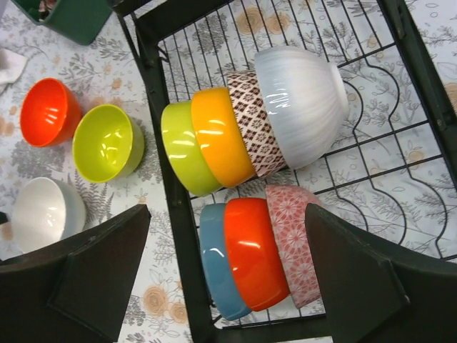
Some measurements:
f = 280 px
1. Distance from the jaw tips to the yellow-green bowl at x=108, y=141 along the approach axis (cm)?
24.0 cm forward.
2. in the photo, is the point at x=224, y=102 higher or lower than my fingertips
The point at x=224, y=102 is higher in the photo.
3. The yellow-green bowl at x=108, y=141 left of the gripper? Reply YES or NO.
YES
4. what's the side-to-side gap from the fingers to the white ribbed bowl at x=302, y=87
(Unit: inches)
Maybe 2.3 in to the right.
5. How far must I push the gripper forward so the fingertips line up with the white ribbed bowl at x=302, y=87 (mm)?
About 115 mm along the axis.
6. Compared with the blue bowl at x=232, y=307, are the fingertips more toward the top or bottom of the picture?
The fingertips are nearer the top of the picture than the blue bowl at x=232, y=307.
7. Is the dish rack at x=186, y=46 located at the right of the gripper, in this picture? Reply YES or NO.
NO
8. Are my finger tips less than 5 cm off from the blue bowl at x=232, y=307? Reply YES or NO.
NO
